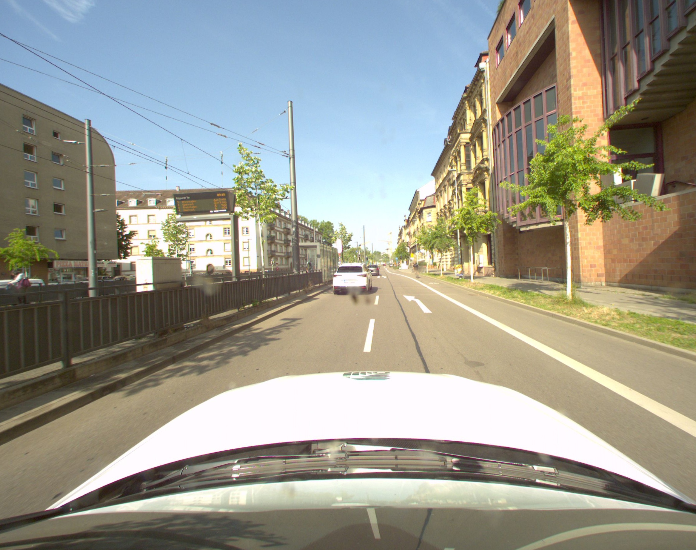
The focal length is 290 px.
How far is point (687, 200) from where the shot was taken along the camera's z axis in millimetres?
8550

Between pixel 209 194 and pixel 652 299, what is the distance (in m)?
13.6

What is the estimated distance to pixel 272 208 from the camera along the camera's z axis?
36.8 feet

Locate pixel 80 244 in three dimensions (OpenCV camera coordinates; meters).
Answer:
(-30.82, -3.54, 34.97)

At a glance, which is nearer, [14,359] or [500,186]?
[14,359]

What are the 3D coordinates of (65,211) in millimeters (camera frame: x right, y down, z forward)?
(-31174, -7005, 33433)

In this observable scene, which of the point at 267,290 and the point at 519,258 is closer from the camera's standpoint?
the point at 267,290

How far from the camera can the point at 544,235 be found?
55.6ft

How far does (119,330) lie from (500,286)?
49.8ft

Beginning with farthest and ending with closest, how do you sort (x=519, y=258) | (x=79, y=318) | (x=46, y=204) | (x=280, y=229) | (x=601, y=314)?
(x=280, y=229) > (x=46, y=204) > (x=519, y=258) > (x=601, y=314) > (x=79, y=318)

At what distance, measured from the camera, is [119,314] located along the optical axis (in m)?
4.60

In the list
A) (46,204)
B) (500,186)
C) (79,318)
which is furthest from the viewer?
(46,204)

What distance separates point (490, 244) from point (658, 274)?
45.7ft

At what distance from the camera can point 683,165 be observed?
430 inches

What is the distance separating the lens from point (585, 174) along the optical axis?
8.01 metres

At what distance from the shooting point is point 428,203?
61.3 m

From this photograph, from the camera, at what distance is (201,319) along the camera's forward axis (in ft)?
21.3

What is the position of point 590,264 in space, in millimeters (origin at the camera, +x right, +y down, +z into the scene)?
(10730, -446, 12259)

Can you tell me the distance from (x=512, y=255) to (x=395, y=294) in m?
12.0

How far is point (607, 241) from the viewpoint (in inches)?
470

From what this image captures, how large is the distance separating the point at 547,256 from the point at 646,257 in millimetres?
6612

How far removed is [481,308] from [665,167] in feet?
36.5

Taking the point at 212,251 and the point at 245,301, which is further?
the point at 212,251
